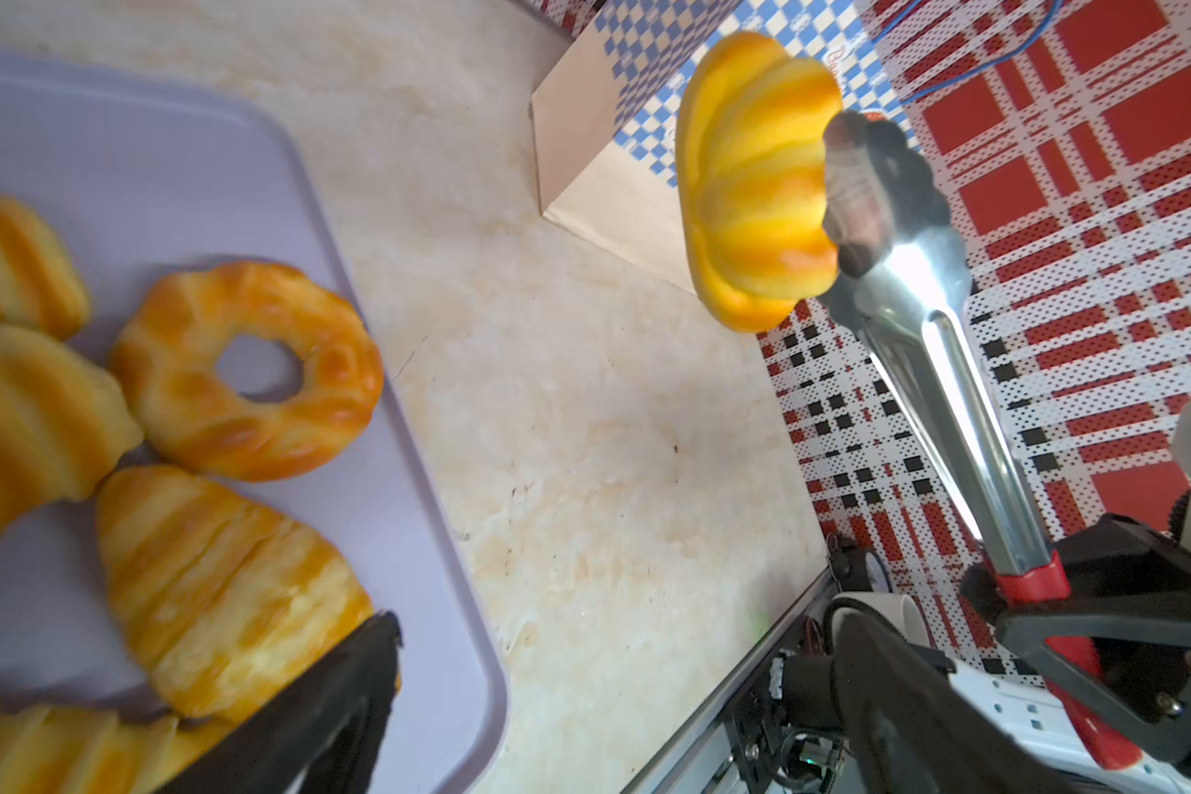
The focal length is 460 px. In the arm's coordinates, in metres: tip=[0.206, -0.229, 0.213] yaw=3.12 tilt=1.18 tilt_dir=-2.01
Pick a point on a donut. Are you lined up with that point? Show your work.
Donut: at (226, 436)
Where the gripper would land if it went straight down: (309, 663)
Error right in the image ≈ -0.064 m
Error up in the image ≈ 0.079 m
Image right, in the arm's axes = (cos(yaw), sin(yaw)) = (cos(3.12), sin(3.12)) = (-1.000, 0.022)
Image up, in the arm's axes = (-sin(yaw), cos(yaw)) = (-0.022, -1.000)
Move = error right × image right + error up × image up = -0.064 × (-1.000, 0.022) + 0.079 × (-0.022, -1.000) = (0.062, -0.080) m
Target = tip + move = (0.206, -0.229) + (0.062, -0.080) = (0.268, -0.309) m
Length of the move = √(0.062² + (-0.080)²) = 0.101 m
Lined up (within 0.02 m)? 0.101 ≥ 0.02, so no
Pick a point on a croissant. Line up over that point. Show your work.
Croissant: at (235, 593)
Where the gripper would land if it went straight down: (309, 663)
Error right in the image ≈ -0.043 m
Error up in the image ≈ 0.020 m
Image right, in the arm's axes = (cos(yaw), sin(yaw)) = (cos(3.12), sin(3.12)) = (-1.000, 0.022)
Image up, in the arm's axes = (-sin(yaw), cos(yaw)) = (-0.022, -1.000)
Move = error right × image right + error up × image up = -0.043 × (-1.000, 0.022) + 0.020 × (-0.022, -1.000) = (0.043, -0.021) m
Target = tip + move = (0.206, -0.229) + (0.043, -0.021) = (0.249, -0.250) m
Length of the move = √(0.043² + (-0.021)²) = 0.048 m
Lined up before moving (within 0.02 m)? 0.048 ≥ 0.02, so no
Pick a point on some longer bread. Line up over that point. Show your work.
Longer bread: at (76, 749)
Where the gripper would land if it went straight down: (309, 663)
Error right in the image ≈ -0.068 m
Error up in the image ≈ -0.022 m
Image right, in the arm's axes = (cos(yaw), sin(yaw)) = (cos(3.12), sin(3.12)) = (-1.000, 0.022)
Image up, in the arm's axes = (-sin(yaw), cos(yaw)) = (-0.022, -1.000)
Move = error right × image right + error up × image up = -0.068 × (-1.000, 0.022) + (-0.022) × (-0.022, -1.000) = (0.068, 0.021) m
Target = tip + move = (0.206, -0.229) + (0.068, 0.021) = (0.274, -0.208) m
Length of the move = √(0.068² + 0.021²) = 0.071 m
Lined up before moving (within 0.02 m)? 0.071 ≥ 0.02, so no
